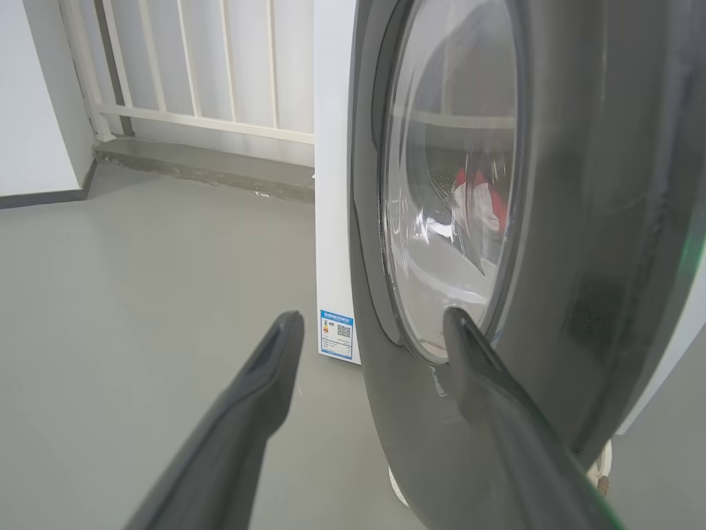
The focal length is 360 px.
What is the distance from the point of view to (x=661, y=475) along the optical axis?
1.810 feet

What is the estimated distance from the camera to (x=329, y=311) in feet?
2.118

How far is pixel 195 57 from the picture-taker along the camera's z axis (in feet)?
3.993

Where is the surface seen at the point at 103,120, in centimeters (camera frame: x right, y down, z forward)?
(-90.8, -52.7, 138.8)

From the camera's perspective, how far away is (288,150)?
133.0 cm

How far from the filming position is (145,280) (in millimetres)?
829

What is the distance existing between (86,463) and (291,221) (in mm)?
778

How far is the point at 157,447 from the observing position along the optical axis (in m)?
0.517

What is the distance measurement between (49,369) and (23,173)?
84.2 centimetres

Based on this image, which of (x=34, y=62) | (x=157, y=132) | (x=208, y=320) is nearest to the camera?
(x=208, y=320)

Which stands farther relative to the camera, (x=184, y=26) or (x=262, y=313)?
(x=184, y=26)

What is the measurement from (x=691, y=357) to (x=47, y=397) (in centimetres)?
137.9

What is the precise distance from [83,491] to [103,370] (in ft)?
0.676

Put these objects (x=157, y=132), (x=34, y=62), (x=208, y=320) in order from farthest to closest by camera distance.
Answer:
(x=157, y=132) → (x=34, y=62) → (x=208, y=320)

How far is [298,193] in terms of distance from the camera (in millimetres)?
1237

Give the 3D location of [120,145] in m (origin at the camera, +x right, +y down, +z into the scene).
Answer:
(-0.853, -0.439, 1.398)

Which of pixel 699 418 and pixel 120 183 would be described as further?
pixel 120 183

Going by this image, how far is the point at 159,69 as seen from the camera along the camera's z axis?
4.177 ft

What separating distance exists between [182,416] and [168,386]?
0.217ft

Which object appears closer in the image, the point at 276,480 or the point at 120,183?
the point at 276,480

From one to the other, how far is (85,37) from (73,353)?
1.168 metres

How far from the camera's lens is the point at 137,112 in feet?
4.432

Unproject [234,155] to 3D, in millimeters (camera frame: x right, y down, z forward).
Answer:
(-434, -401, 1383)
